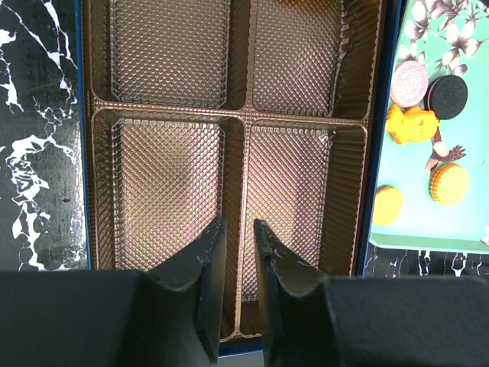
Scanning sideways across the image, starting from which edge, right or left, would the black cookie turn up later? Left.
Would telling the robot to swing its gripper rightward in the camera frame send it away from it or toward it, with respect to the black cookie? Toward it.
